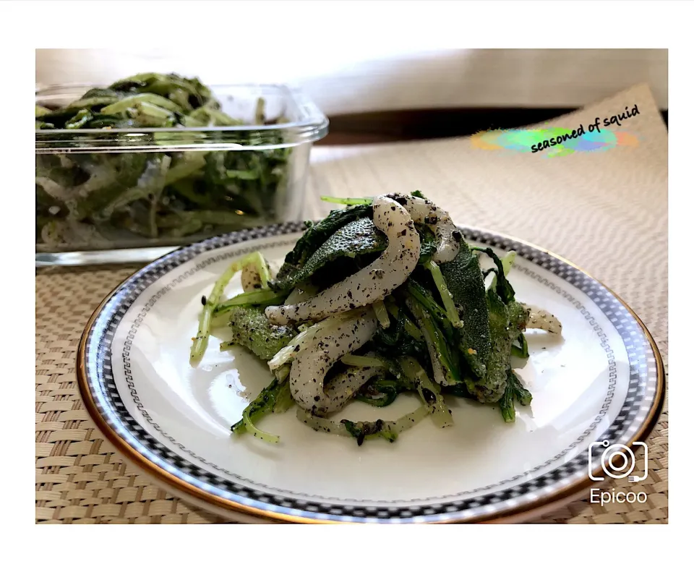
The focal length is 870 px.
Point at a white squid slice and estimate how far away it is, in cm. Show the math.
Pixel: (368, 275)
Edges: (281, 325), (416, 229)
Span in pixels = sqrt((416 - 281)^2 + (325 - 229)^2) = 166 px
Real span: about 5.0 cm
Depth = focal length * real span / span in pixels = 870 * 5.0 / 166 = 26.2 cm
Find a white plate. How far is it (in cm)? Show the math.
Pixel: (377, 471)
Edges: (82, 392), (655, 414)
Span in pixels = sqrt((655 - 82)^2 + (414 - 392)^2) = 573 px
Real span: about 16.9 cm
Depth = focal length * real span / span in pixels = 870 * 16.9 / 573 = 25.7 cm
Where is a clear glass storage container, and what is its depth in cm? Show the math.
Pixel: (170, 178)
Edges: (37, 208), (326, 132)
Span in pixels = sqrt((326 - 37)^2 + (208 - 132)^2) = 299 px
Real span: about 12.0 cm
Depth = focal length * real span / span in pixels = 870 * 12.0 / 299 = 34.9 cm
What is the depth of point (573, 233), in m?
0.381
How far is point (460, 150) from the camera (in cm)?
44.1
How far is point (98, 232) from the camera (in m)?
0.348
